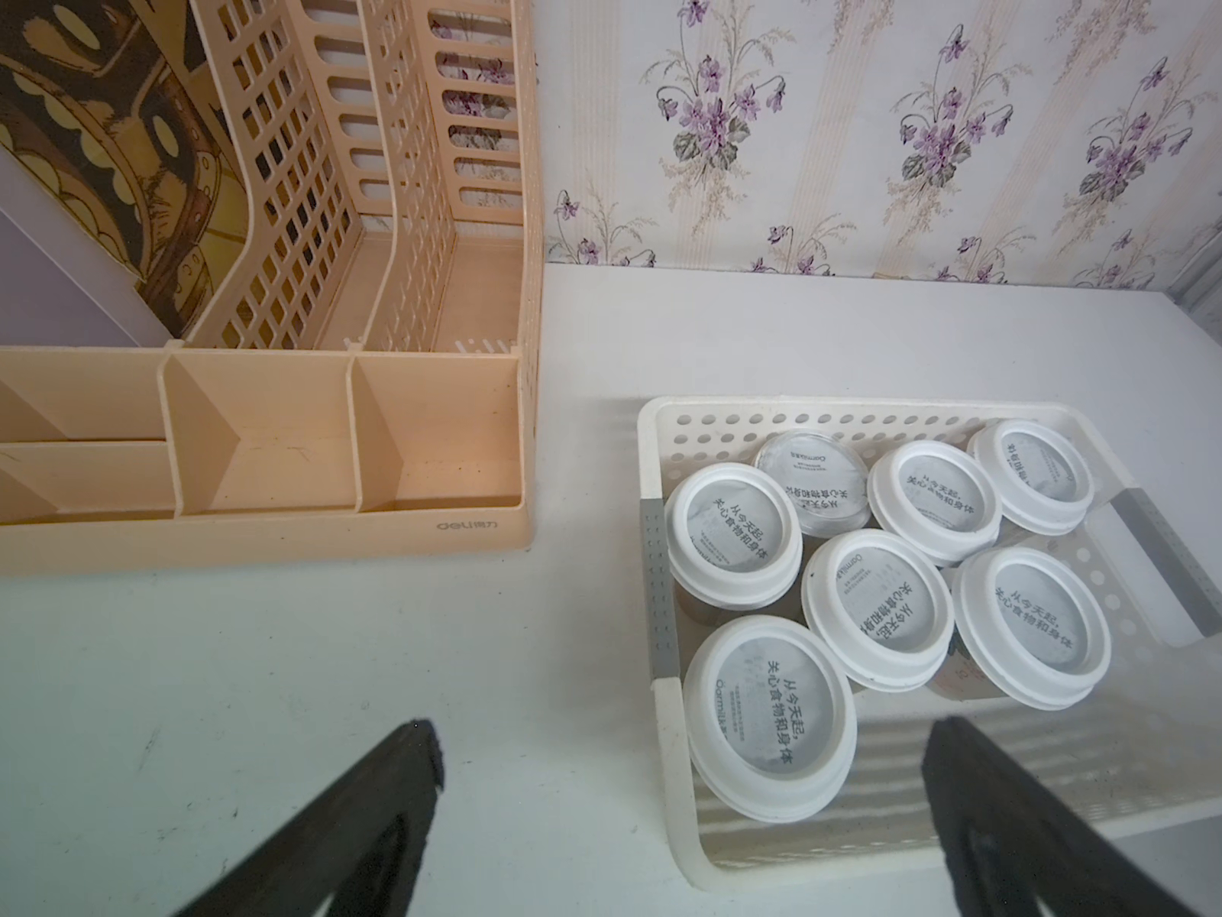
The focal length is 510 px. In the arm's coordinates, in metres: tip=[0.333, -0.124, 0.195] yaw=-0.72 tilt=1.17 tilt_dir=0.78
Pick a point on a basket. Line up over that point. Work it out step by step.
Basket: pixel (1191, 740)
Going straight down, the gripper lands at: (624, 844)
Gap right in the picture ≈ 0.288 m
Gap up in the picture ≈ 0.040 m
Picture right, in the arm's axes = (cos(yaw), sin(yaw)) = (cos(-0.72), sin(-0.72)) = (0.752, -0.659)
Picture up, in the arm's axes = (-sin(yaw), cos(yaw)) = (0.659, 0.752)
Move = gap right × picture right + gap up × picture up = 0.288 × (0.752, -0.659) + 0.040 × (0.659, 0.752) = (0.243, -0.160) m
Target = tip + move = (0.333, -0.124) + (0.243, -0.160) = (0.576, -0.284) m
Length of the move = √(0.243² + (-0.160)²) = 0.291 m
Lined up already (within 0.02 m)? 0.291 ≥ 0.02, so no
